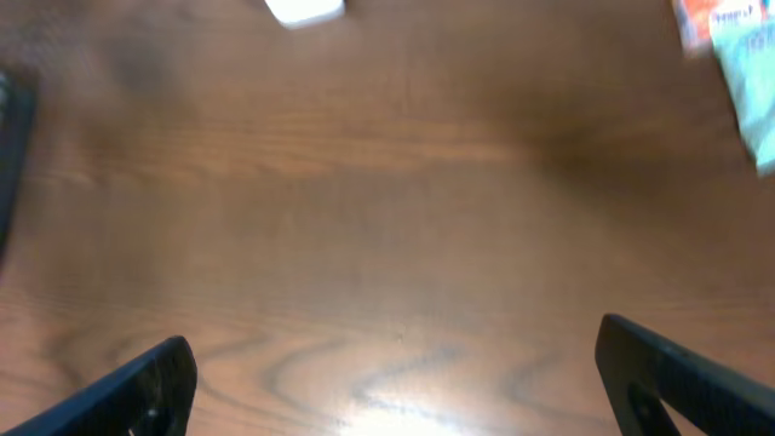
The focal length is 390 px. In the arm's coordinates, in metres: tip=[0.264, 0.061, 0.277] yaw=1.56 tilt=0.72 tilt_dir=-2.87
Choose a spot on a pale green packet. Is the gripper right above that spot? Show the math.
Pale green packet: at (744, 47)
Where the gripper would land: (460, 330)
Error right in the image ≈ 0.249 m
Error up in the image ≈ 0.234 m
Image right, in the arm's axes = (cos(yaw), sin(yaw)) = (cos(1.56), sin(1.56)) = (0.011, 1.000)
Image up, in the arm's axes = (-sin(yaw), cos(yaw)) = (-1.000, 0.011)
Move = error right * image right + error up * image up = 0.249 * (0.011, 1.000) + 0.234 * (-1.000, 0.011) = (-0.231, 0.252) m
New position = tip + move = (0.264, 0.061) + (-0.231, 0.252) = (0.033, 0.313) m
Length of the move = sqrt((-0.231)^2 + 0.252^2) = 0.342 m
Lined up (within 0.02 m)? 0.342 >= 0.02, so no
